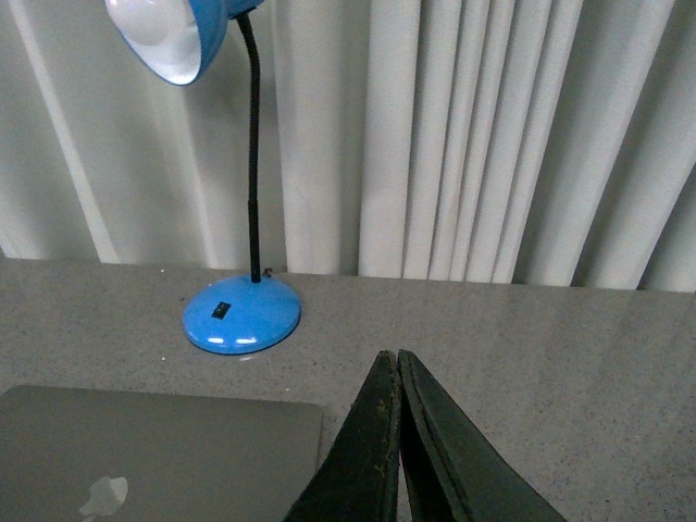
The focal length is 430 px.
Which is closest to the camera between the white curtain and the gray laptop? the gray laptop
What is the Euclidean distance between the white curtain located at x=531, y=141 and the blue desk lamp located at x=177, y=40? ~37.4 centimetres
